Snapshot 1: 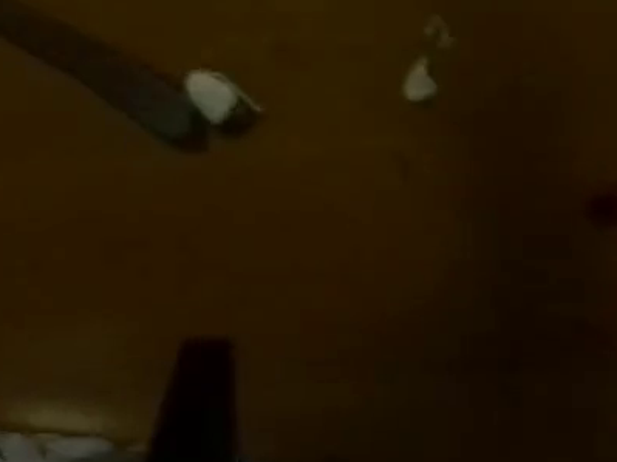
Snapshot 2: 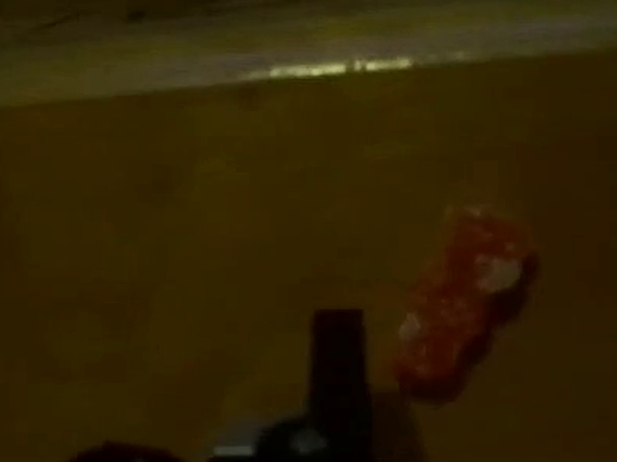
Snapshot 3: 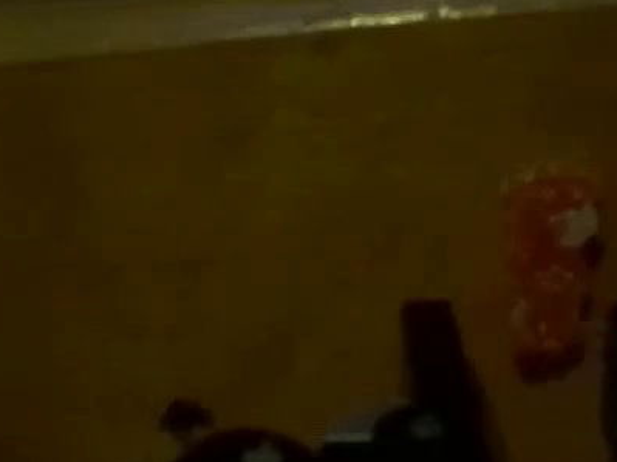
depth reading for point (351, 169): 174mm
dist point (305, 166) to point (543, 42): 40mm
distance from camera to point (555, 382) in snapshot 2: 186mm
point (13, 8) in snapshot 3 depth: 183mm
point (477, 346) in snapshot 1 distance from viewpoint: 344mm
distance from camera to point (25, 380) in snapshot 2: 195mm
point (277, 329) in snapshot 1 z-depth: 349mm
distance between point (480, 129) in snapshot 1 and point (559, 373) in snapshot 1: 85mm
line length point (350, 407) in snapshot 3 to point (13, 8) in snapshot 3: 85mm
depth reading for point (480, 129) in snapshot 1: 312mm
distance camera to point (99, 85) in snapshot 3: 175mm
